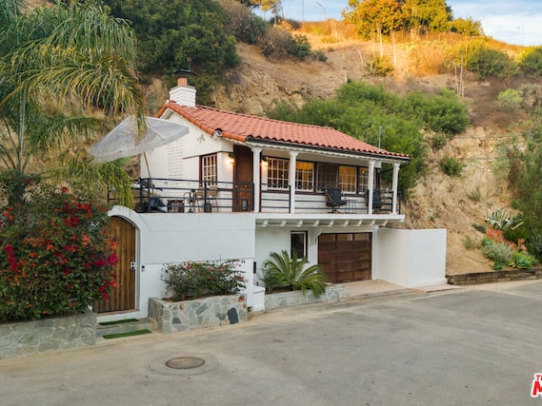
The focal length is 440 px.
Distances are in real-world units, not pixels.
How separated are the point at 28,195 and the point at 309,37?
44.4 m

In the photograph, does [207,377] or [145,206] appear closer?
[207,377]

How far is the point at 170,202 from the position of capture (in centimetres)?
1374

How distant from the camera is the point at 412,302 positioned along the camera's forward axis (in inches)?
551

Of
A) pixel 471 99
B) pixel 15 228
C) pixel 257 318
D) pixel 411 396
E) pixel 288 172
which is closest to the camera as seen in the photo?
pixel 411 396

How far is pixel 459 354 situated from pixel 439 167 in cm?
1950

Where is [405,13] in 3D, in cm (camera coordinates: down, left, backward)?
(-1984, -1405, -4580)

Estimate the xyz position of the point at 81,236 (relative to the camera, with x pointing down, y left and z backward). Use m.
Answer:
(0.63, 3.60, -8.34)

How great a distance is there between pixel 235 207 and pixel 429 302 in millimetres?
6921

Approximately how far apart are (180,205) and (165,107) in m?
5.94

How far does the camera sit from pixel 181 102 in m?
16.7

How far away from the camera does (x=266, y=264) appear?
45.4 ft

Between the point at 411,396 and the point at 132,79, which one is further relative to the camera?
the point at 132,79

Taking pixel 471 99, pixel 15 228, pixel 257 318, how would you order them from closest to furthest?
pixel 15 228 → pixel 257 318 → pixel 471 99

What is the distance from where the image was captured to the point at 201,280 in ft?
35.1

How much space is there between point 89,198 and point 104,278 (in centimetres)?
167

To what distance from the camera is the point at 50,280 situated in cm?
801

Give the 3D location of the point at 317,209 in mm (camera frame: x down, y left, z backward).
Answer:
(242, -1697, -15924)

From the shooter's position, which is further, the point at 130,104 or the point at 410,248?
the point at 410,248

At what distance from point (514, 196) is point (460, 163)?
3.82 meters

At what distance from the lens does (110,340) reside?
921 centimetres

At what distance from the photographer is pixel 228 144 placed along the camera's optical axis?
14036 millimetres

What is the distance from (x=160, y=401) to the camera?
6.08 m
